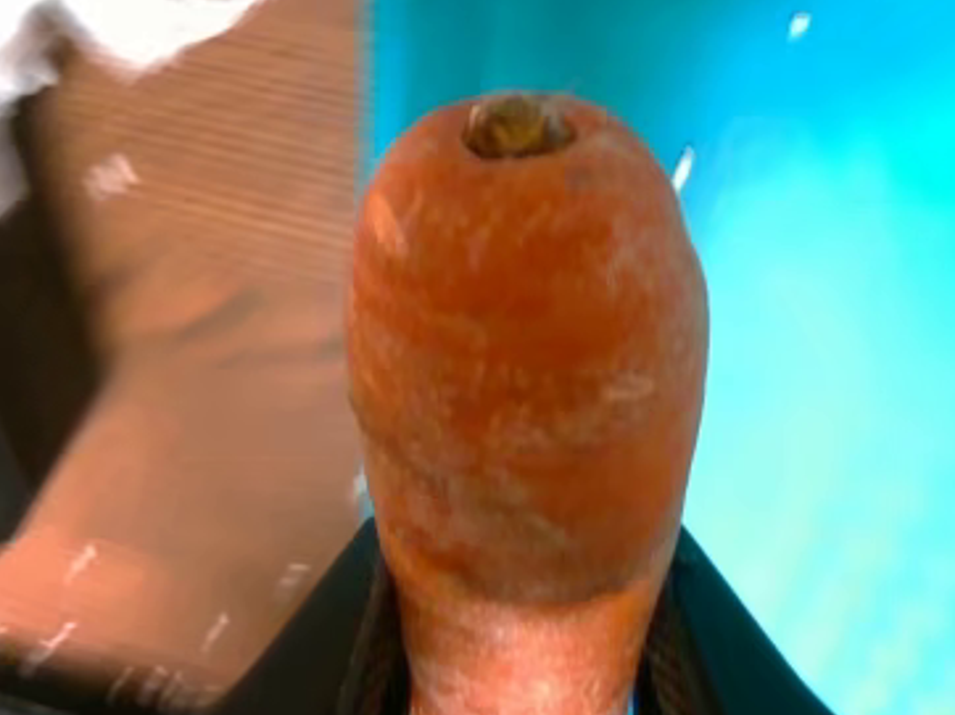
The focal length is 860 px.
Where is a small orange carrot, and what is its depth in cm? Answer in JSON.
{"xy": [523, 412], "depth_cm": 6.3}
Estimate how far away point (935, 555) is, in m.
0.181
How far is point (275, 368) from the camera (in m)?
0.205
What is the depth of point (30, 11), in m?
0.110
